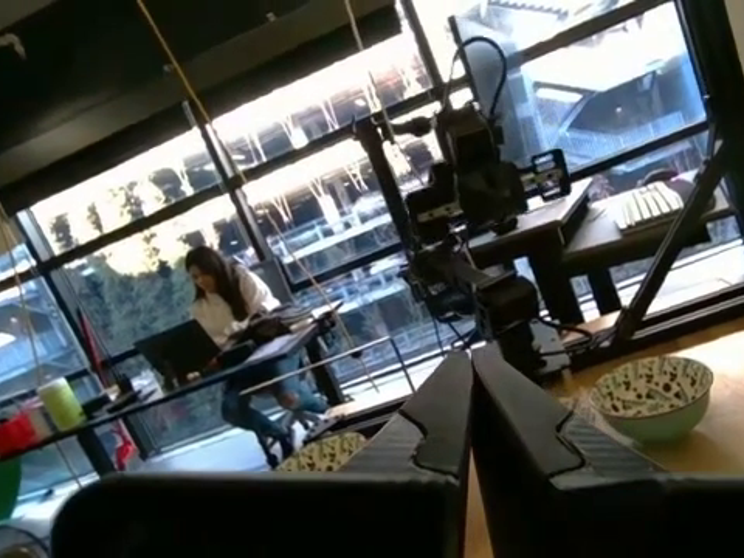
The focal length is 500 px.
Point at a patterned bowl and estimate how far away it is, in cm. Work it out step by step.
Location: (650, 396)
Opposite edges: (591, 399), (709, 399)
Span in the image = 709 - 591 = 118 px
Physical span ≈ 12.2 cm
Depth = focal length * physical span / span in the image = 500 * 12.2 / 118 = 51.7 cm
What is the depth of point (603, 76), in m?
3.015
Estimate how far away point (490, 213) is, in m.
0.554
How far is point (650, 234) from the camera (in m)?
1.033
